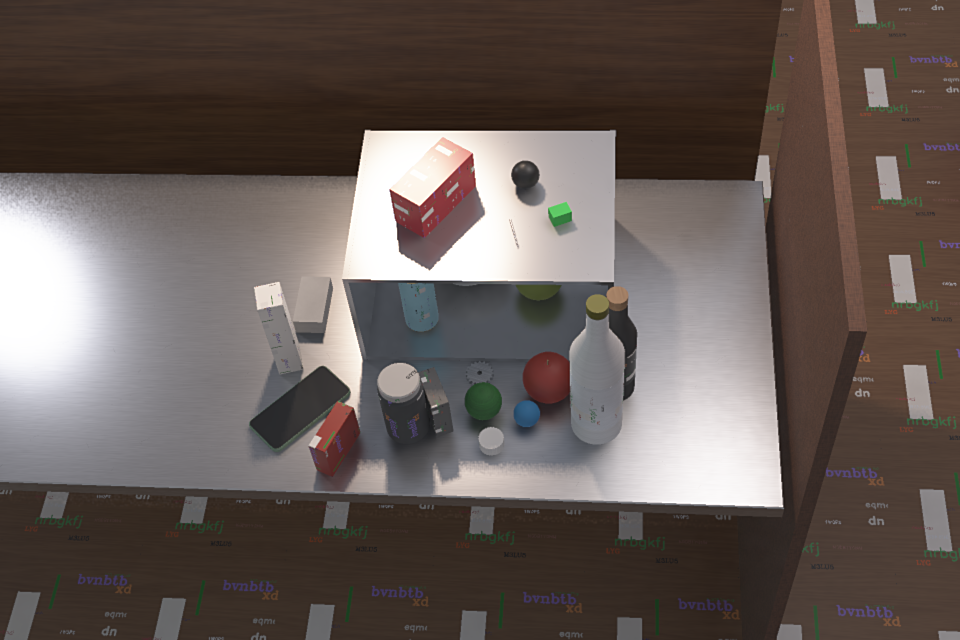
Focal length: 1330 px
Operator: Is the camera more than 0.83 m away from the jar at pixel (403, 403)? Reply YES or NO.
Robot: YES.
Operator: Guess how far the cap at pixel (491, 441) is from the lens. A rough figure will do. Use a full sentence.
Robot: The camera sees the cap at pixel (491, 441) at a depth of 2.0 m.
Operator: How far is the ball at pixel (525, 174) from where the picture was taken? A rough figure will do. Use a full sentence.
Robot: The z-distance from the camera to the ball at pixel (525, 174) is 2.0 m.
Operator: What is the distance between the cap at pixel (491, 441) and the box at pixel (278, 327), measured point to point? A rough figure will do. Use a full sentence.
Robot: As the crow flies, the cap at pixel (491, 441) to the box at pixel (278, 327) is 0.4 m.
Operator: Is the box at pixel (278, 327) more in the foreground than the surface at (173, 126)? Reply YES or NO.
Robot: YES.
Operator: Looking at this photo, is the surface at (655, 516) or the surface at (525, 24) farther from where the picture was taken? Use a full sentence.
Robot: Comparing the surface at (655, 516) with the surface at (525, 24), the object at greater depth is the surface at (655, 516).
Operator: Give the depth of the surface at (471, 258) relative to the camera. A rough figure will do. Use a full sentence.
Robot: Looking through the camera, the surface at (471, 258) is about 1.9 m away.
